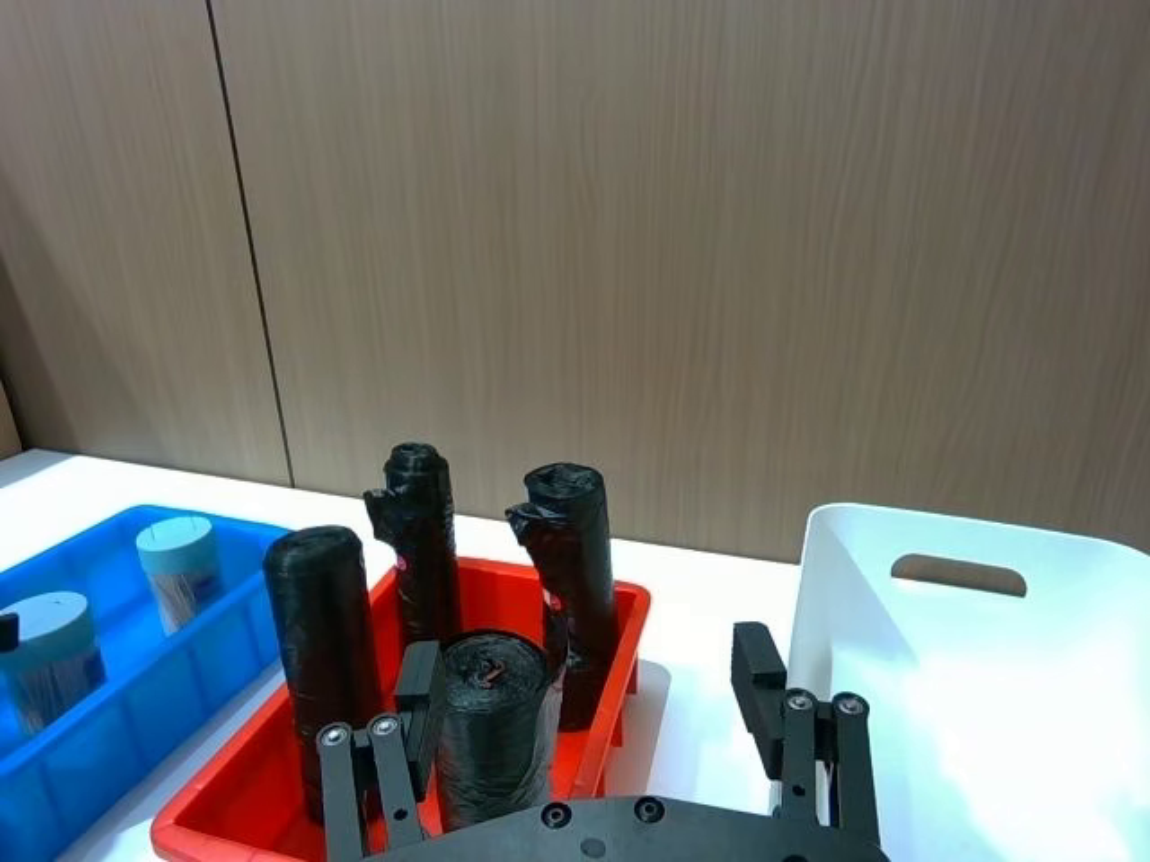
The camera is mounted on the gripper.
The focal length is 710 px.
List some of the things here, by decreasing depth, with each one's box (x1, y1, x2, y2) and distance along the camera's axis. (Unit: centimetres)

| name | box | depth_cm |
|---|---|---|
| white plastic bin | [789, 505, 1150, 862] | 43.3 |
| black plastic bag roll | [363, 442, 460, 646] | 42.7 |
| blue plastic bin | [0, 506, 288, 862] | 40.0 |
| black plastic bag roll | [507, 463, 618, 729] | 38.5 |
| red plastic bin | [151, 559, 650, 862] | 33.9 |
| black plastic bag roll | [264, 526, 383, 822] | 31.8 |
| black plastic bag roll | [437, 630, 562, 831] | 23.6 |

